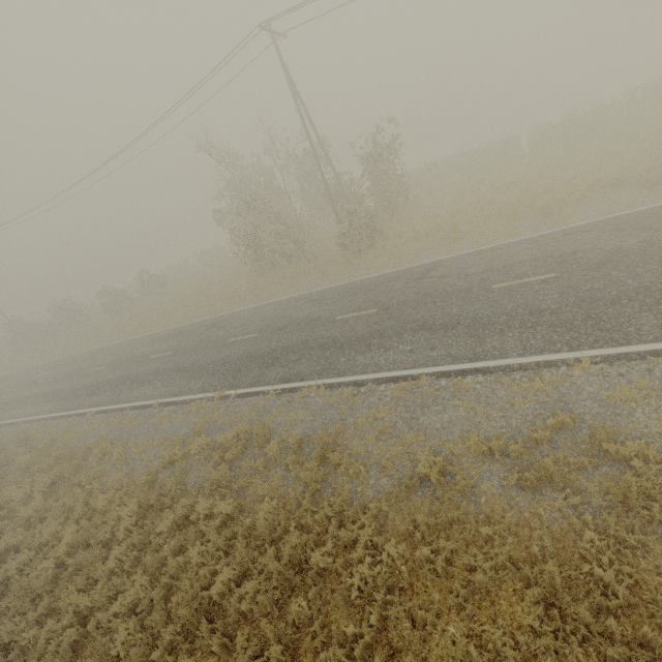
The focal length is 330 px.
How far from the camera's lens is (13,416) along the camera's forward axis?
19859mm

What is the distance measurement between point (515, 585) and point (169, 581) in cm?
694

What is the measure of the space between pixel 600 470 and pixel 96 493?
13.3 metres

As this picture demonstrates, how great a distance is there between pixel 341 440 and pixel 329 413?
118 centimetres

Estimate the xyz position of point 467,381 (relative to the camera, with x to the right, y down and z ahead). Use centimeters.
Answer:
(344, 127, 836)

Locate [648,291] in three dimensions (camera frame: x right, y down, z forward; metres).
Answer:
(7.94, -1.00, 8.29)

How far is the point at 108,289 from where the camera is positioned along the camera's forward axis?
32688mm

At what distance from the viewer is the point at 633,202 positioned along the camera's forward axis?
12.3m

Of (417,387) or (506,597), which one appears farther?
(417,387)

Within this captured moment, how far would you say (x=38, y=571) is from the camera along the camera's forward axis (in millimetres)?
8633

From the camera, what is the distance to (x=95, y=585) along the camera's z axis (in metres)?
8.15

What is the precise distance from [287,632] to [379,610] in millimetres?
1578

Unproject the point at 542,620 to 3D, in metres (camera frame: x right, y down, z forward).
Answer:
(3.01, 4.11, 4.71)

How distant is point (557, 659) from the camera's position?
14.3 ft

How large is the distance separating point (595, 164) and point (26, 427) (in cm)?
3306

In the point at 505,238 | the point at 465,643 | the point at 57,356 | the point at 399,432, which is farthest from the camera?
the point at 57,356

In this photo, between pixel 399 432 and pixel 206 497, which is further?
pixel 206 497

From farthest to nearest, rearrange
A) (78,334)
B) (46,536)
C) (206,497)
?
(78,334) > (46,536) > (206,497)

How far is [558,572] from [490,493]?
64.1 inches

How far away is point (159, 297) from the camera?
30.5m

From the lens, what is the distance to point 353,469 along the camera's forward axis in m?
7.55

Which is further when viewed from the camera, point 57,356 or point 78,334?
point 78,334

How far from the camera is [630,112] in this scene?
21.4 m
